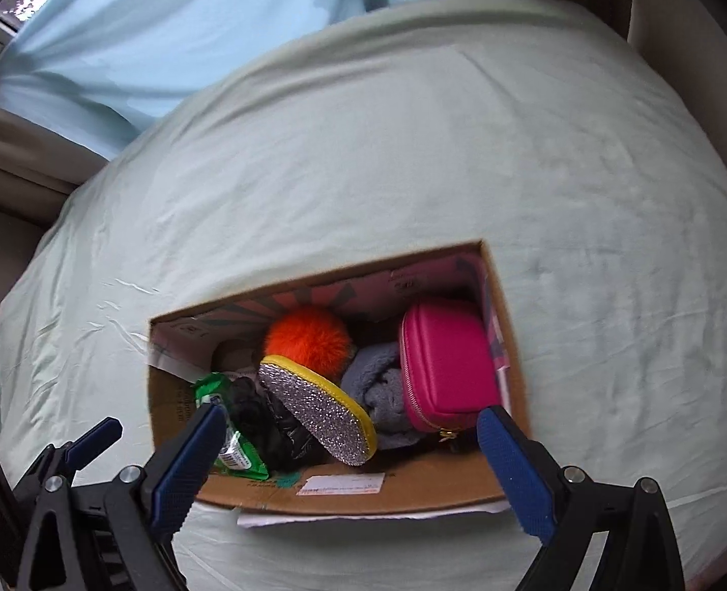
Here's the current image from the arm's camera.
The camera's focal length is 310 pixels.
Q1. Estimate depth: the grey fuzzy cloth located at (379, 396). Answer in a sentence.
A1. The distance from the camera to the grey fuzzy cloth located at (379, 396) is 8.0 inches.

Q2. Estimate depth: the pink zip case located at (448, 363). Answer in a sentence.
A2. The distance from the camera to the pink zip case located at (448, 363) is 7.6 inches.

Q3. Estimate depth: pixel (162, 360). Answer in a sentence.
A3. The distance from the camera to pixel (162, 360) is 9.9 inches.

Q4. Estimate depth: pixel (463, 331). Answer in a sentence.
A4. The distance from the camera to pixel (463, 331) is 8.2 inches.

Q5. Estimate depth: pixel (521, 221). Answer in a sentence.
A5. The distance from the camera to pixel (521, 221) is 10.3 inches.

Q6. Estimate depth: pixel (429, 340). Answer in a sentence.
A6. The distance from the camera to pixel (429, 340) is 7.9 inches.

